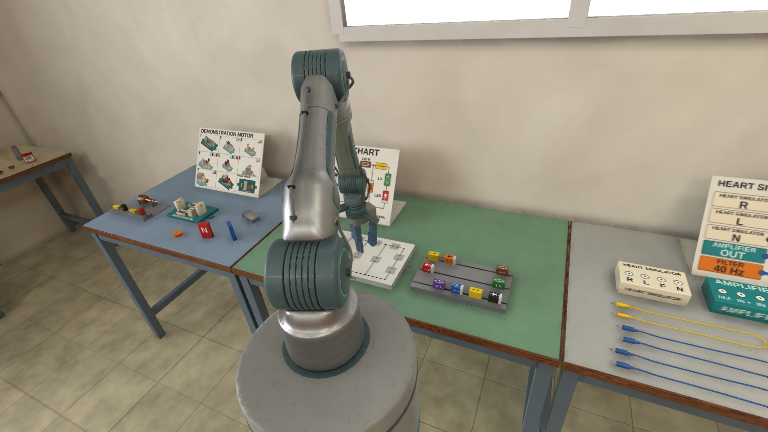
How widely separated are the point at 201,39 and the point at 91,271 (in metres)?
2.013

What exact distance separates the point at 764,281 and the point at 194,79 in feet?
7.717

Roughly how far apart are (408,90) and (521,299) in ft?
2.822

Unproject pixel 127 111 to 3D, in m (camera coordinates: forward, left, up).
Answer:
(2.218, 1.525, 0.621)

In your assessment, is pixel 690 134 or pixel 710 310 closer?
pixel 710 310

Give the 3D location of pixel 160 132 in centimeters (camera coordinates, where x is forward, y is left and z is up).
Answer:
(219.6, 131.5, 49.1)

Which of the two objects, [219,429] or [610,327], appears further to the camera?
[219,429]

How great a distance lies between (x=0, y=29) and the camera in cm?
230.3

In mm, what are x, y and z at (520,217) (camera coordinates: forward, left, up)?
(1468, -537, -6)

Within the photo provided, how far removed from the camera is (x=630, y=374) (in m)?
0.890

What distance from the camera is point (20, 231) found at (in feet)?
9.606

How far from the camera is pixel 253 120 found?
6.055 feet

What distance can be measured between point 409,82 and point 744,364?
1.265m

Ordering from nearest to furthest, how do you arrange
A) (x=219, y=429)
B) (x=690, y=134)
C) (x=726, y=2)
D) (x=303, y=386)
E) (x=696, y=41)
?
(x=303, y=386) → (x=726, y=2) → (x=696, y=41) → (x=690, y=134) → (x=219, y=429)

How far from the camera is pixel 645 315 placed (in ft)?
3.376

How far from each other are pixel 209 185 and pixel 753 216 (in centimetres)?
211.9

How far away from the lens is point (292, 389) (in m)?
0.653

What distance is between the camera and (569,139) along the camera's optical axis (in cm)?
129.2

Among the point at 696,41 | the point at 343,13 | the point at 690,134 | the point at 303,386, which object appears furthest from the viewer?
the point at 343,13

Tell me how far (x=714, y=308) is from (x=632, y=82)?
68.1 centimetres

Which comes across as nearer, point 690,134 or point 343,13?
point 690,134

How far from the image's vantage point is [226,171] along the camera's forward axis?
1.844 metres

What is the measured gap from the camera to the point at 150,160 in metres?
2.389
